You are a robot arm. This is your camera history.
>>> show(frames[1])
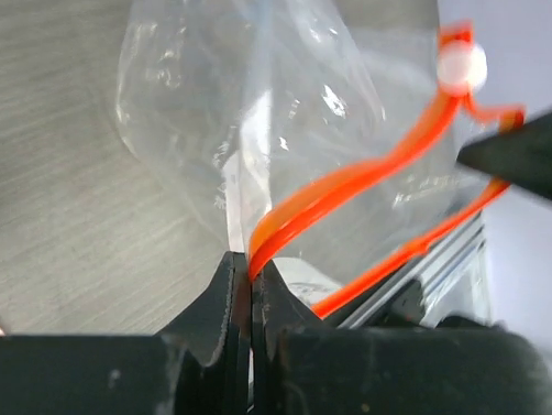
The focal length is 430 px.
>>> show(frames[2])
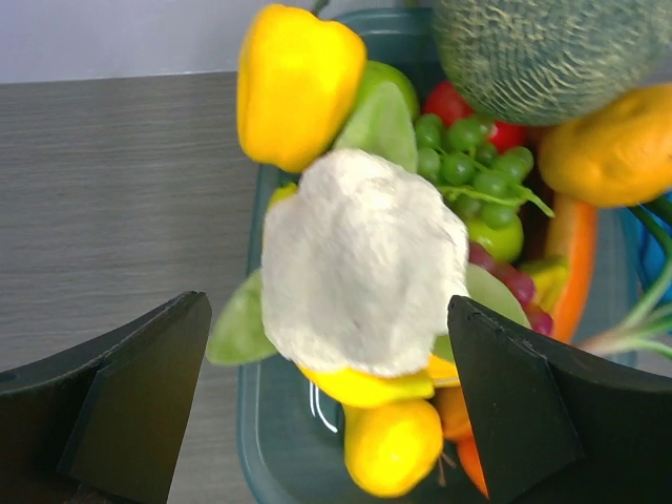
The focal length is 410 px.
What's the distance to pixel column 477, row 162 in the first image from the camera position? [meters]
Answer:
around 0.257 m
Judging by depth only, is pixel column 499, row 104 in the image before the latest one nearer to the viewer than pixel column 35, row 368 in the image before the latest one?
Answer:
nope
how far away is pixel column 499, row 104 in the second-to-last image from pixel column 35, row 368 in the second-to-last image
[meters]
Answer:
around 0.741 m
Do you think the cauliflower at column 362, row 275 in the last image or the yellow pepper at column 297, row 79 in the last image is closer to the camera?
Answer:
the cauliflower
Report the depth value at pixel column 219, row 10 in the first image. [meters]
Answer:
around 0.384 m
